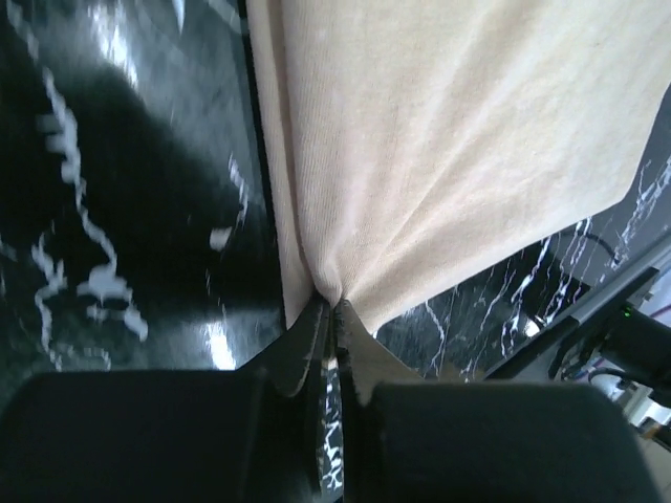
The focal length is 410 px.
Input: From this vantage point, how far off is the spot at pixel (x=84, y=79) (cm)? Answer in a sentence.
Output: The spot at pixel (x=84, y=79) lies at roughly 8.0 centimetres from the camera.
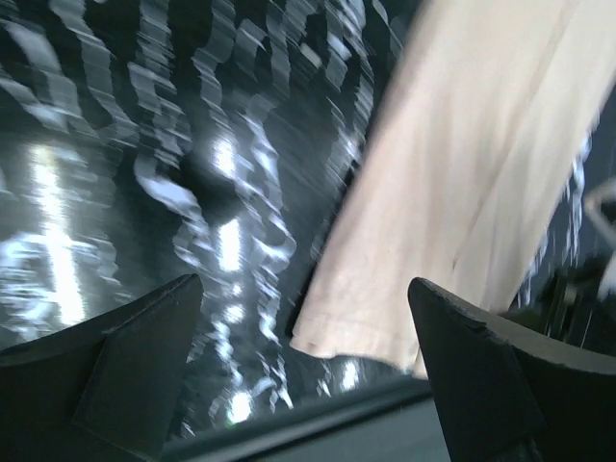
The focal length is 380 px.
Input: From this vantage point, how far off is the spot at pixel (x=533, y=237) (cm)? Answer in a sentence.
Output: The spot at pixel (x=533, y=237) lies at roughly 37.4 centimetres from the camera.
